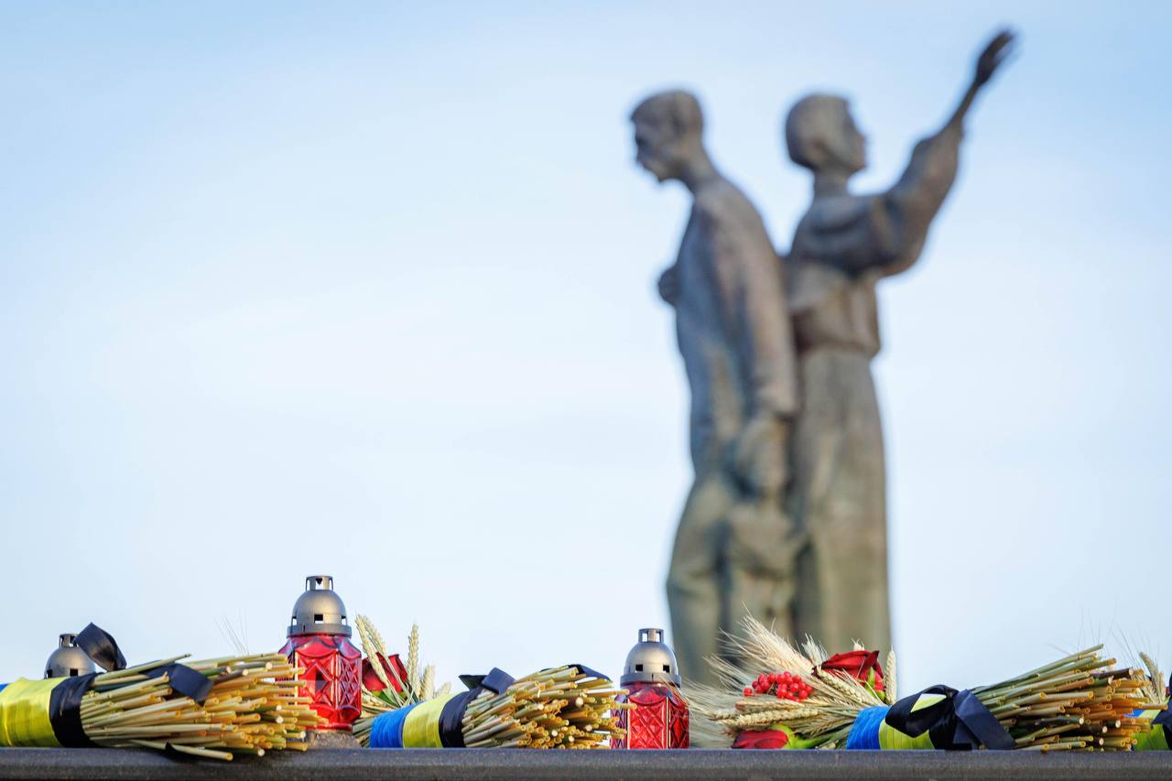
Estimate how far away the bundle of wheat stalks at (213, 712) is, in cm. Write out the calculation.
Endpoints: (79, 714), (310, 702)
Actual size ≈ 26.1 cm
Size in pixels = √((310 - 79)² + (714 - 702)²) = 231 px
Focal length ≈ 4320 px
Depth = focal length × actual size / size in pixels = 4320 × 26.1 / 231 = 488.1 cm
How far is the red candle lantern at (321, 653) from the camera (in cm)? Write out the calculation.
Endpoints: (305, 578), (355, 721)
Actual size ≈ 17.9 cm
Size in pixels = √((355 - 305)² + (721 - 578)²) = 151 px
Depth = focal length × actual size / size in pixels = 4320 × 17.9 / 151 = 512.1 cm
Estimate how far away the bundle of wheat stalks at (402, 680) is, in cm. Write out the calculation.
Endpoints: (364, 615), (364, 746)
Actual size ≈ 16.8 cm
Size in pixels = 746 - 615 = 131 px
Depth = focal length × actual size / size in pixels = 4320 × 16.8 / 131 = 554.0 cm
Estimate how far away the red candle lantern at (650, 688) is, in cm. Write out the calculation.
Endpoints: (650, 627), (650, 749)
Actual size ≈ 14.8 cm
Size in pixels = 749 - 627 = 122 px
Depth = focal length × actual size / size in pixels = 4320 × 14.8 / 122 = 524.1 cm
